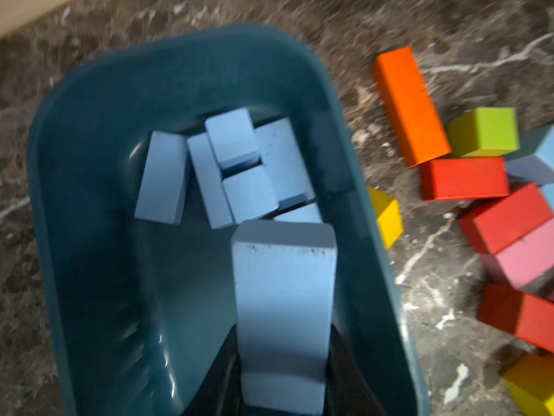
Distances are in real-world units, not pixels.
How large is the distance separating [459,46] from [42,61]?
359 mm

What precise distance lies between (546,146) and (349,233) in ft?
0.540

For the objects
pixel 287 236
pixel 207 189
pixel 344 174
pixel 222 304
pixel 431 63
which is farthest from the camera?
pixel 431 63

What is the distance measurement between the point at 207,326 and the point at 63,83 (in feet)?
0.535

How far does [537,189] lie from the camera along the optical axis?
182 mm

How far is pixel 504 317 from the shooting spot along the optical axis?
167mm

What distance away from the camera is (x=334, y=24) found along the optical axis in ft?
0.665

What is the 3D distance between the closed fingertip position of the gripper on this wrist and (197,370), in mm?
110

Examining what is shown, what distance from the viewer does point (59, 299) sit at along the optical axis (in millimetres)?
113

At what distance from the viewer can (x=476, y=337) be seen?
0.185 metres

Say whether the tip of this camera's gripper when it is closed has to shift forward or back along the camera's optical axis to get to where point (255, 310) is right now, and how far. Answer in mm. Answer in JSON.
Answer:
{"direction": "back", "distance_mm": 29}

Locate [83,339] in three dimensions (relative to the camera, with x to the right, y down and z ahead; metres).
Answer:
(-0.098, 0.062, 0.119)

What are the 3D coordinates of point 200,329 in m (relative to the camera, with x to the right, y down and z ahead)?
(-0.056, 0.083, 0.172)

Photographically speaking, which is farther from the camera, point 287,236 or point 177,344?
point 177,344

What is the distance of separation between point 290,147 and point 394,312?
0.380 ft

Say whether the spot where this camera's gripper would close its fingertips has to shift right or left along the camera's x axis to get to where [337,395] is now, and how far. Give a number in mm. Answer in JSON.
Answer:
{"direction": "right", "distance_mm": 17}

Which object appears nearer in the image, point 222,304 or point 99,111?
point 99,111

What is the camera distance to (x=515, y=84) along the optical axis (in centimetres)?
20.6

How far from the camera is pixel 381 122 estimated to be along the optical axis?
7.75 inches

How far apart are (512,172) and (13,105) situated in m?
0.409

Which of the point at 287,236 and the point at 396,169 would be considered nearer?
the point at 287,236

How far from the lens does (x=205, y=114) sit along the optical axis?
183 millimetres

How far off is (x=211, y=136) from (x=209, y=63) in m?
0.041

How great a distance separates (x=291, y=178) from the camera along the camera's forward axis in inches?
6.67

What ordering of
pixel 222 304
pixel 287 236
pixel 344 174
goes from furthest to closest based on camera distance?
pixel 222 304 > pixel 344 174 > pixel 287 236

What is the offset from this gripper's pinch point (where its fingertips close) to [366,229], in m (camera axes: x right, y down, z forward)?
(0.047, -0.037, 0.028)

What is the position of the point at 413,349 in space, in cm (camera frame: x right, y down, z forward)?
(6.7, 6.5, 11.7)
